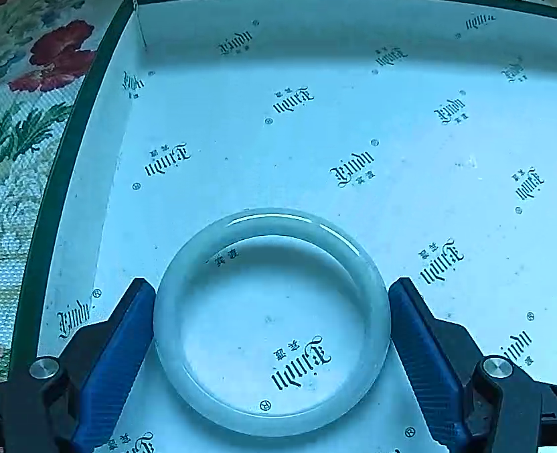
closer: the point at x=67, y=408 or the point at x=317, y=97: The point at x=67, y=408
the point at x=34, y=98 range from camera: 18 centimetres
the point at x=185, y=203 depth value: 15 centimetres
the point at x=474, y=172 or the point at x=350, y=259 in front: The point at x=350, y=259
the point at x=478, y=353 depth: 8 centimetres
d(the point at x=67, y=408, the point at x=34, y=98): 17 centimetres
